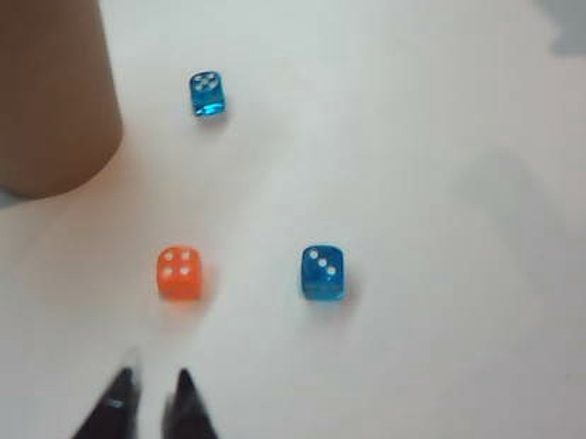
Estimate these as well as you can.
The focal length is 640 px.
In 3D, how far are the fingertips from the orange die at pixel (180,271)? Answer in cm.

8.7

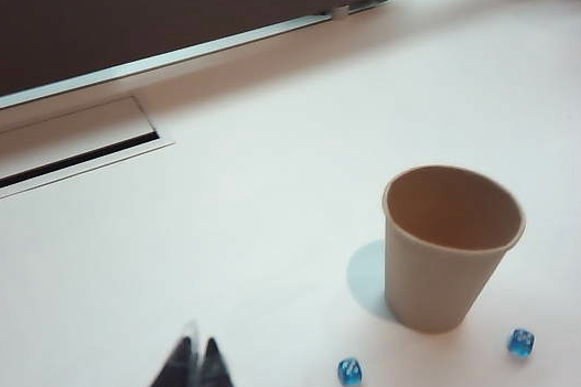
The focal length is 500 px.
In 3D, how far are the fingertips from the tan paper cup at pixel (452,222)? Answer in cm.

26.8

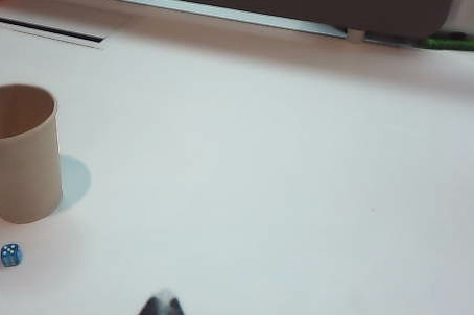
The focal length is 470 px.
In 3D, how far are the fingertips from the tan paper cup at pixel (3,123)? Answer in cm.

32.9

